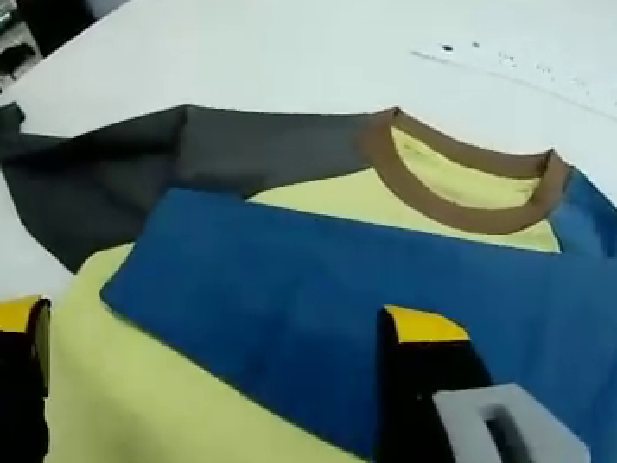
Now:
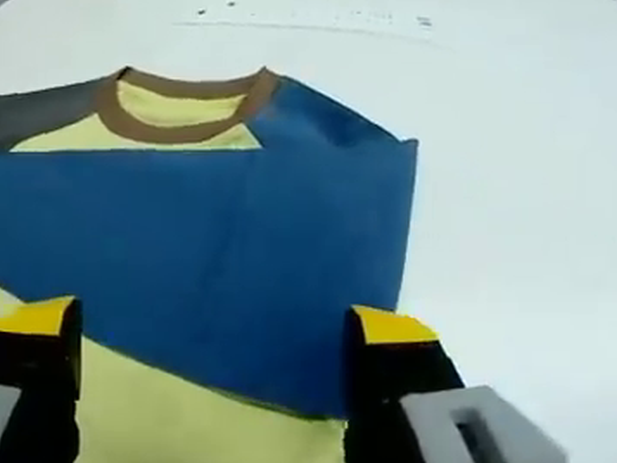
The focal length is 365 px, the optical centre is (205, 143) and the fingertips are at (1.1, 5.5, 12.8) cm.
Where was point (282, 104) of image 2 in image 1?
[572, 199]
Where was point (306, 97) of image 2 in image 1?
[590, 194]
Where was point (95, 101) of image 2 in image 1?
[365, 148]
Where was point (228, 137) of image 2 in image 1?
[532, 234]
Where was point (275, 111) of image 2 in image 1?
[568, 207]
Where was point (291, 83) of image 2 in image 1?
[577, 174]
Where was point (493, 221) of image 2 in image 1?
out of view
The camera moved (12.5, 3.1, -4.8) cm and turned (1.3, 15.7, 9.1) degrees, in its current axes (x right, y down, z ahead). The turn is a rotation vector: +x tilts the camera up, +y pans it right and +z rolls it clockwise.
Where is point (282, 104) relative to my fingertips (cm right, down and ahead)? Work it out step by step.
Same point in image 1: (572, 199)
Lens distortion: too large to triangulate
Depth ~ 23.0 cm
Right of the camera = (x - centre x) * depth / focal length = (282 - 205) * 23.0 / 365 = 4.9 cm
Down from the camera = (y - centre y) * depth / focal length = (104 - 143) * 23.0 / 365 = -2.5 cm
From the fingertips = (right, down, depth) - fingertips = (4.9, -2.5, 23.0) - (1.1, 5.5, 12.8) = (3.8, -8.0, 10.2) cm
Between the fingers? no
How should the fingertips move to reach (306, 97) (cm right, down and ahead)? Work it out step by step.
Same point in image 1: (590, 194)
Lens distortion: too large to triangulate
Depth ~ 22.8 cm
Right of the camera ~ 6.5 cm
Down from the camera ~ -2.9 cm
From the fingertips = (right, down, depth) - fingertips = (6.5, -2.9, 22.8) - (1.1, 5.5, 12.8) = (5.4, -8.4, 10.0) cm
Between the fingers? no
